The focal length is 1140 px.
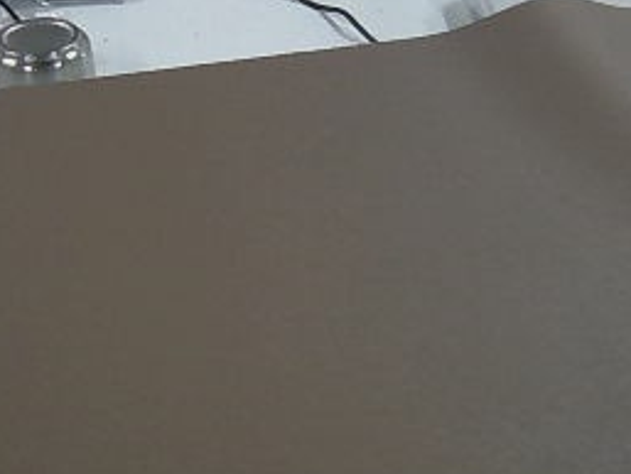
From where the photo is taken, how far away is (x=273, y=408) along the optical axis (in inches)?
12.84

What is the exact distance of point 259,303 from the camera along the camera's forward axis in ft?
1.19

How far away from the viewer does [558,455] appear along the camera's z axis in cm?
31.2

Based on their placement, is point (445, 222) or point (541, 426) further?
point (445, 222)

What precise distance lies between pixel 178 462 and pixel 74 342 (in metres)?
0.06

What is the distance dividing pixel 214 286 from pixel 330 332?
0.142ft

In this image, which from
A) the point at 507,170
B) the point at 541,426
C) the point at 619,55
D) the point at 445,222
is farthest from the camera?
the point at 619,55

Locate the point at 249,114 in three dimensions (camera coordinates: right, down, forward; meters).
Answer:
(-0.027, -0.049, 0.458)

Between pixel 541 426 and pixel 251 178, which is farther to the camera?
pixel 251 178

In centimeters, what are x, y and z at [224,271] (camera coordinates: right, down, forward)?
(-3.0, 1.1, 37.7)

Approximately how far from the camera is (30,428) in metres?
0.32

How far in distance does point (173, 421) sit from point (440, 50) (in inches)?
9.60

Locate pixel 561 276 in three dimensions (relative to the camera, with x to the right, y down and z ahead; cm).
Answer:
(8.0, 1.3, 37.6)

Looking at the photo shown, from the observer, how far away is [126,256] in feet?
1.26

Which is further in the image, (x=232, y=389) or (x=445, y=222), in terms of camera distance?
(x=445, y=222)

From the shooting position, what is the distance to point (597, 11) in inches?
20.42

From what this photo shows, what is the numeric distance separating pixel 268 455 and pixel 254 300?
0.218 feet

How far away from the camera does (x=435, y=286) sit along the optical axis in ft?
1.22

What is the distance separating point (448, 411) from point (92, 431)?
10.1 cm

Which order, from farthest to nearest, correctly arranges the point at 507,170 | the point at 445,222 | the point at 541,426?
the point at 507,170 > the point at 445,222 > the point at 541,426

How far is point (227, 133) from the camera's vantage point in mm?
446

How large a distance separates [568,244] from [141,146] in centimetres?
16.5

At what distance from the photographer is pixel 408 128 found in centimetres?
44.9
